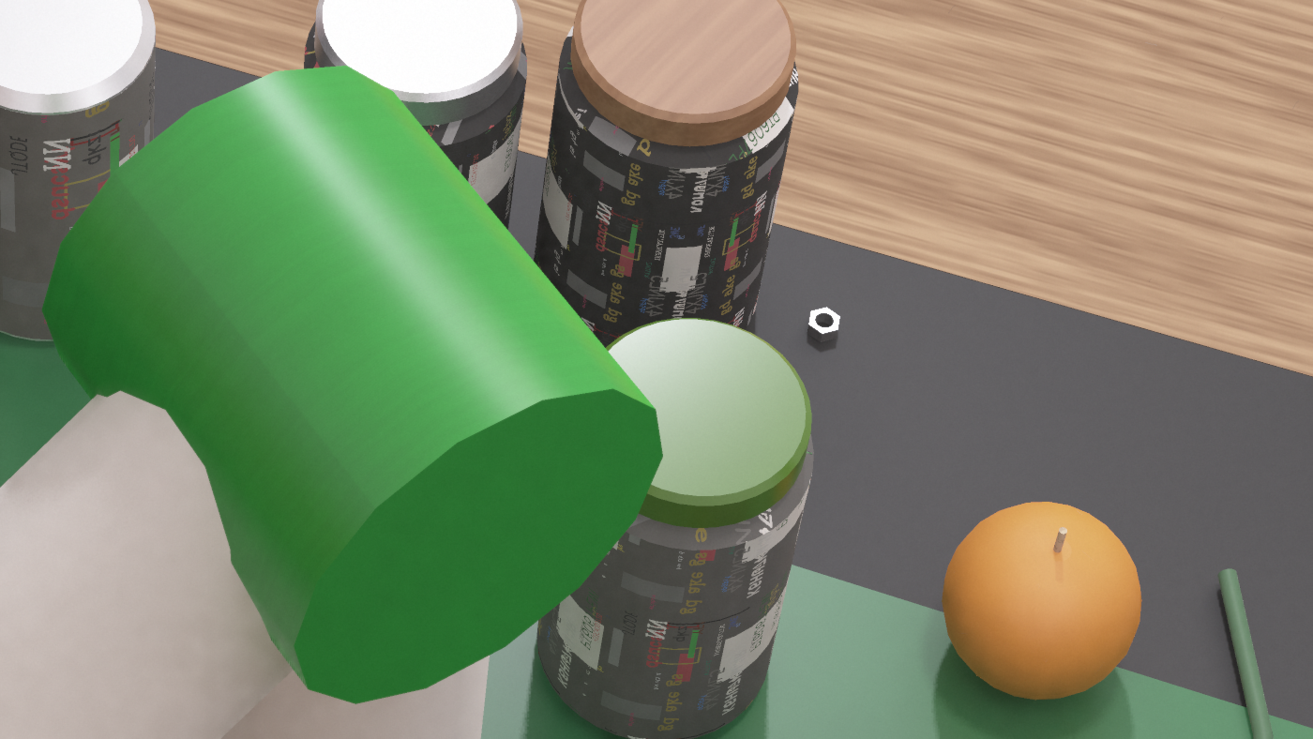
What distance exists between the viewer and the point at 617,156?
1373 mm

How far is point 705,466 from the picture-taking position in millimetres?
1277

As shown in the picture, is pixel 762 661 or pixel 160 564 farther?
pixel 762 661

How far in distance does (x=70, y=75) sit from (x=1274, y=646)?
416 mm

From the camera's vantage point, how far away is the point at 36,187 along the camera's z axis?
54.02 inches

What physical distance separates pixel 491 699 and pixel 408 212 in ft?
1.524

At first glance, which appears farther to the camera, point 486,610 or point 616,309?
point 616,309

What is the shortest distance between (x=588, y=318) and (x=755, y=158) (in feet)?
0.306

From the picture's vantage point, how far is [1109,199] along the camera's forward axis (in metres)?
2.590

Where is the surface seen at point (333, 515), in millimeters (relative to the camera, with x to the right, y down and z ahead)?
(-65, 29, 901)

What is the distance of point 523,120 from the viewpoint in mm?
2581

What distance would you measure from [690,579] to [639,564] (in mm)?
16

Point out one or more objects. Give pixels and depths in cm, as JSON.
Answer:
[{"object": "nut", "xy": [823, 318], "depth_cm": 147.7}]

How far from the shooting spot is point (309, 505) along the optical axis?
904 millimetres

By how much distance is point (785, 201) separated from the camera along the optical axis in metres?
2.565

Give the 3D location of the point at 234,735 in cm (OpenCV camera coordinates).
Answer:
(-9.6, 8.3, 102.3)

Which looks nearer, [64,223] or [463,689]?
[463,689]

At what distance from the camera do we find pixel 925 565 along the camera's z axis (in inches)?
56.11
